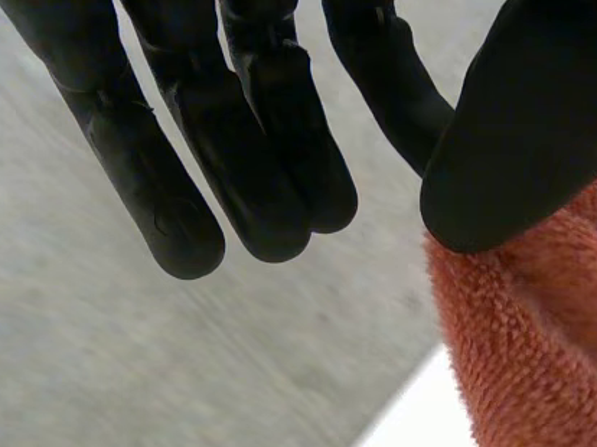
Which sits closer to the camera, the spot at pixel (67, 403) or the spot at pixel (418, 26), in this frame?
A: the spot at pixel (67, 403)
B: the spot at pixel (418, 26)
A

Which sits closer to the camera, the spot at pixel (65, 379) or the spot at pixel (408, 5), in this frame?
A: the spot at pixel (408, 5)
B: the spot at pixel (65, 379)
B

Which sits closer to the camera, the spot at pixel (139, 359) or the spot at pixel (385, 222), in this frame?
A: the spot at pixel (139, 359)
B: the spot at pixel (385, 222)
A

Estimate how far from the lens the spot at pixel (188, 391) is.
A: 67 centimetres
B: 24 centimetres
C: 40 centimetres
A

